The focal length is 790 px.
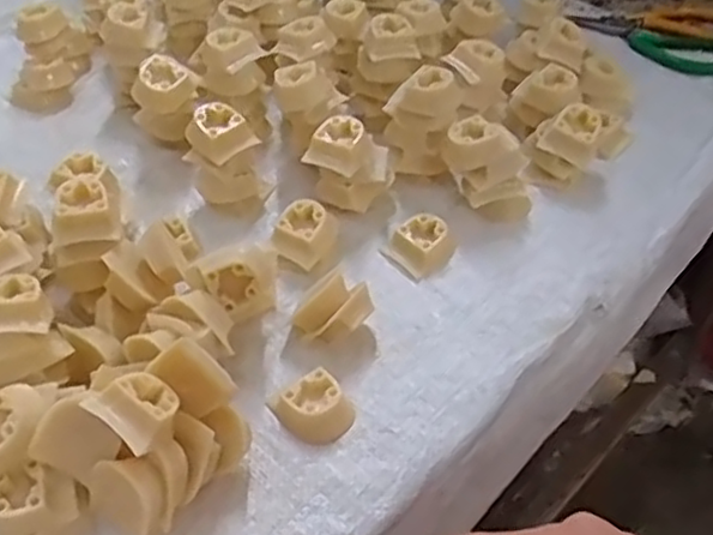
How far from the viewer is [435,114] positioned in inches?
21.62

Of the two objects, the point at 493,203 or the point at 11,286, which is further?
the point at 493,203

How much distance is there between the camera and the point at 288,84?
0.557 m

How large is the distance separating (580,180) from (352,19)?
8.93 inches

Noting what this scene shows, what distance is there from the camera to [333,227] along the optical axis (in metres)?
0.526

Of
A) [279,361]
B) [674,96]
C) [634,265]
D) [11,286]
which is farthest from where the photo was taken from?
[674,96]

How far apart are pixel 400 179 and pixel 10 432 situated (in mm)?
318

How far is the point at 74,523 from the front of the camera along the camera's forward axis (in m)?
0.399

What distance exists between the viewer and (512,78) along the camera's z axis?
2.108ft

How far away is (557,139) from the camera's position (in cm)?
56.3

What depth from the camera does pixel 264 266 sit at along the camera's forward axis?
1.509ft

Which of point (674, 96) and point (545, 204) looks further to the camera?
point (674, 96)

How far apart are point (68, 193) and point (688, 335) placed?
97.9 cm

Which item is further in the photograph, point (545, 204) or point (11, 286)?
point (545, 204)

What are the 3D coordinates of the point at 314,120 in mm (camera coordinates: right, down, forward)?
(-30, -105, 564)

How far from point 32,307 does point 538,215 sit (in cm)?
33.6

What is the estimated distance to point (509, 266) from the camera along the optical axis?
0.530 meters

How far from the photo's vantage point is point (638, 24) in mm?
721

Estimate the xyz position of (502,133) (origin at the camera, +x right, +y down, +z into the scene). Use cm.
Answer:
(9.5, -8.7, 51.7)

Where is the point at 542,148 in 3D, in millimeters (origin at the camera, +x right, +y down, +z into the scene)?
(134, -86, 570)

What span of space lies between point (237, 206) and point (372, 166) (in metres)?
0.101

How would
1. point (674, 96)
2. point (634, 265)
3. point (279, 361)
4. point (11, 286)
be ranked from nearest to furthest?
point (11, 286), point (279, 361), point (634, 265), point (674, 96)

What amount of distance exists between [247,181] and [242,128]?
41mm
